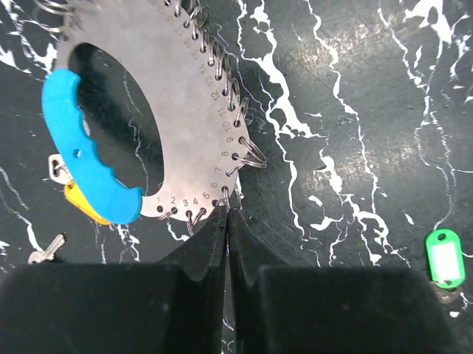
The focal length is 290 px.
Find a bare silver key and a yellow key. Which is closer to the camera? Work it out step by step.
Bare silver key: pixel (44, 250), depth ≈ 26.8 cm
Yellow key: pixel (80, 204), depth ≈ 23.8 cm
Comparison: 23.8 < 26.8
Closer to the camera: yellow key
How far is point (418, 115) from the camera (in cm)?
18.8
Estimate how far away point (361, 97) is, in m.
0.19
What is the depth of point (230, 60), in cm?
19.3
